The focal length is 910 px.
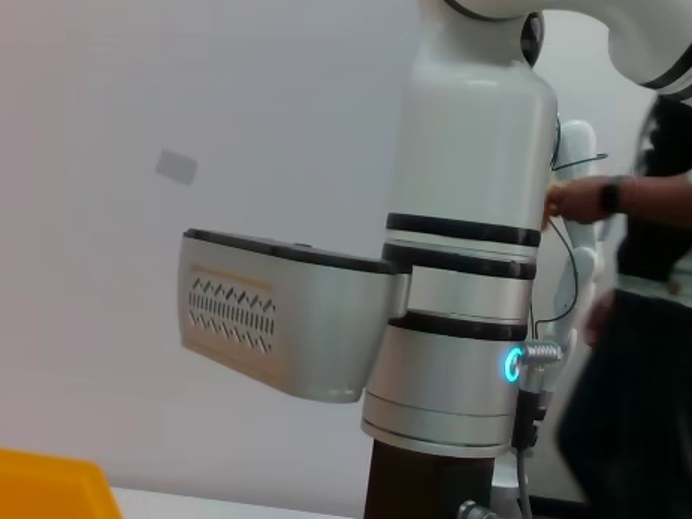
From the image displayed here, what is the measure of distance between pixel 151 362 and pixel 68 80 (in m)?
0.227

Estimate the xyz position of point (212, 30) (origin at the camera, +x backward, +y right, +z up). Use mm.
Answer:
(-696, -100, 173)

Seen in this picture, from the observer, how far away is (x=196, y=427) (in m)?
0.732

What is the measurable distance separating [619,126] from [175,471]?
84.79 inches

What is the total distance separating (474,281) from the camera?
14.33 inches

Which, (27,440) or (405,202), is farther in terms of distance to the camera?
(27,440)

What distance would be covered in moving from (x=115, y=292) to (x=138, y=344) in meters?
0.045

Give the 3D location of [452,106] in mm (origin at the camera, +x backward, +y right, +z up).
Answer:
(-371, 43, 62)

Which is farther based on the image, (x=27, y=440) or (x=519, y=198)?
(x=27, y=440)

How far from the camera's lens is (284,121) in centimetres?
70.4

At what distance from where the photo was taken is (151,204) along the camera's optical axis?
712 millimetres

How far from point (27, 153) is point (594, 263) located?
1.767 metres

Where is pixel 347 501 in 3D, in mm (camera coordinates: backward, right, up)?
(-739, 1, -198)

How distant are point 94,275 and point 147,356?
76 millimetres

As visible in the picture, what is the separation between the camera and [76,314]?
72.2cm

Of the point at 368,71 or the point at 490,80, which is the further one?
the point at 368,71

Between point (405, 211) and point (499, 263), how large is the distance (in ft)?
0.146

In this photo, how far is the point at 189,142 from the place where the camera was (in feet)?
2.317

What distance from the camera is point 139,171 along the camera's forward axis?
0.709 metres

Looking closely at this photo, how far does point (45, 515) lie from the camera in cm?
44.1

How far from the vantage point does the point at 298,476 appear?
737 mm
